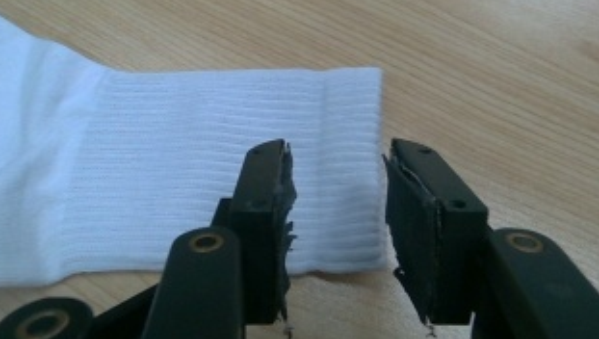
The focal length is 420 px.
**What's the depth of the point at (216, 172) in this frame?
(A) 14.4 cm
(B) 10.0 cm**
(A) 14.4 cm

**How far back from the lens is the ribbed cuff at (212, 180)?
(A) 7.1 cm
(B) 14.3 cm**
(B) 14.3 cm

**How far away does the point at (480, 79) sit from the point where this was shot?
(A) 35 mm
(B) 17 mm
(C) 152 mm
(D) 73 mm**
(C) 152 mm

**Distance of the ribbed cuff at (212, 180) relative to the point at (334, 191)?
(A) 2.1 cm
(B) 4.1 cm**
(B) 4.1 cm

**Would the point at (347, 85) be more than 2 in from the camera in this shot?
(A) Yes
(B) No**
(A) Yes

